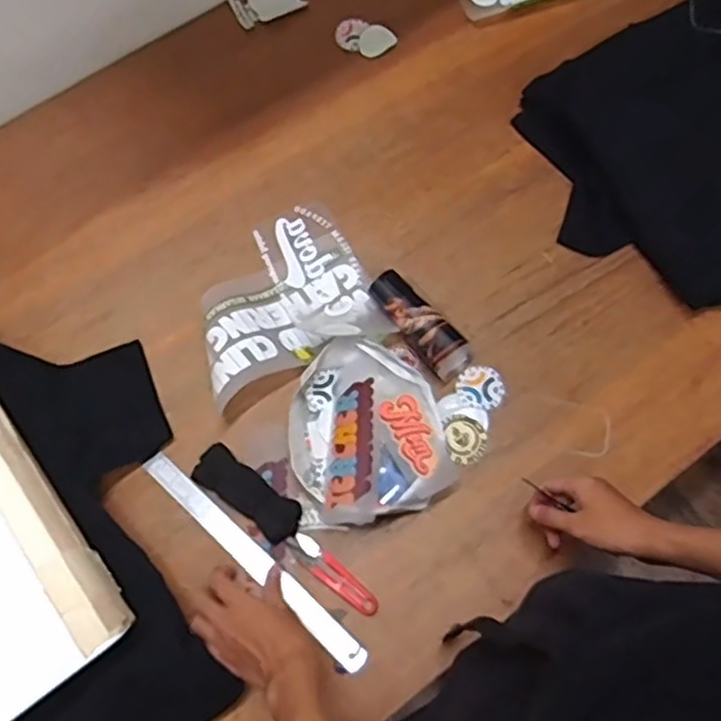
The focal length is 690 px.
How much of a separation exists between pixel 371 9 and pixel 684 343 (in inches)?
25.52

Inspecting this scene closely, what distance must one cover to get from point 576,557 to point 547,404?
17.8 centimetres

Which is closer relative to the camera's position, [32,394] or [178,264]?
[32,394]

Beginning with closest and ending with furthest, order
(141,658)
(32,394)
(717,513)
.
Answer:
(141,658), (32,394), (717,513)

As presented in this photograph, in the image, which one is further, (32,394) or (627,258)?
(627,258)

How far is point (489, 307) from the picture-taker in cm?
85.3

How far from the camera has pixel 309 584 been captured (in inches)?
28.88

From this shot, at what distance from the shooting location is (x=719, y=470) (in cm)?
157.9

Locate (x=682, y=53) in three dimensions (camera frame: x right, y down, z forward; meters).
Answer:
(0.474, -0.451, 1.016)

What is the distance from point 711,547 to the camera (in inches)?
22.71

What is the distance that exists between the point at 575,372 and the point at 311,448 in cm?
32.7

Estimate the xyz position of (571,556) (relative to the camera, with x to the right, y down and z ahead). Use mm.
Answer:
(225, 209, 736)

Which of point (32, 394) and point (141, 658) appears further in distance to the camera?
point (32, 394)

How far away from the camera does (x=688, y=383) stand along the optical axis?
82.1cm

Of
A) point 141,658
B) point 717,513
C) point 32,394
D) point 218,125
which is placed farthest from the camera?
point 717,513

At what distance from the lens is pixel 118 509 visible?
0.761 metres

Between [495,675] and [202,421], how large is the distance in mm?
439

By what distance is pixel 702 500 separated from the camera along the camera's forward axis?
1547 millimetres

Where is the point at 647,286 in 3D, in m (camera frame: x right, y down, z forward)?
(0.355, -0.092, 0.855)

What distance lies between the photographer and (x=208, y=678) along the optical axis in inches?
26.13

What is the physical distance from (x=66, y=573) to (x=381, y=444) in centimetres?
34.0

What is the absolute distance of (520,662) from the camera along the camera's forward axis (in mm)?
503

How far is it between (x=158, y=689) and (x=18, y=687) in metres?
0.149
